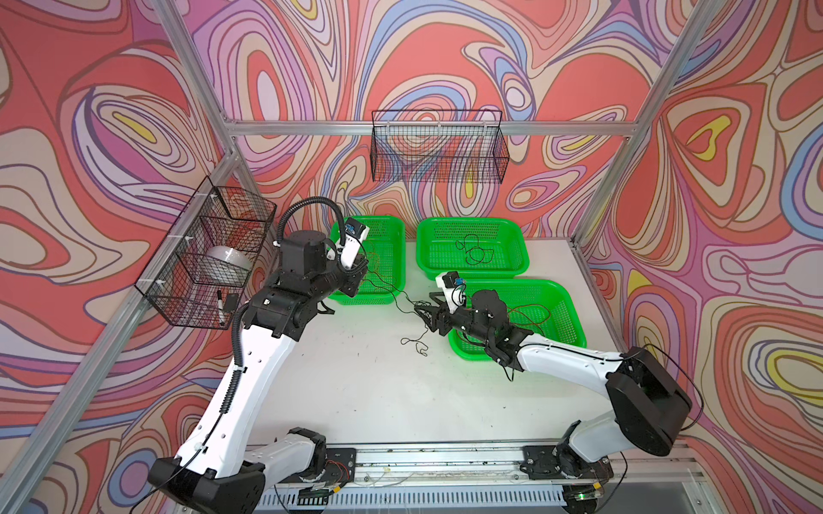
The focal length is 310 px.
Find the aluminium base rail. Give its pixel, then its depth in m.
(494, 479), 0.731 m
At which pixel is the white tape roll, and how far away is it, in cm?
(222, 261), 70.6 cm
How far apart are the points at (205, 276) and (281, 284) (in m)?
0.371
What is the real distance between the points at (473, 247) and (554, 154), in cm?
41.3
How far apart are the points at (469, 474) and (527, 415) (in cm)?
21.6
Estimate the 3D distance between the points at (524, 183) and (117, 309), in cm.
114.7
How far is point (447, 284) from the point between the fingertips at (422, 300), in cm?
12.2
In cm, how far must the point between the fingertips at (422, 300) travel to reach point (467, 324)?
14.5
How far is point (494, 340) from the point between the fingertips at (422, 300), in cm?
22.5
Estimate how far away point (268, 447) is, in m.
0.541
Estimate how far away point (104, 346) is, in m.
0.544
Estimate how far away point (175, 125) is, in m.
0.745
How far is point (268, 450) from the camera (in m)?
0.528
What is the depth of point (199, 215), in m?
0.759
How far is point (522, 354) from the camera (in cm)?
60.3
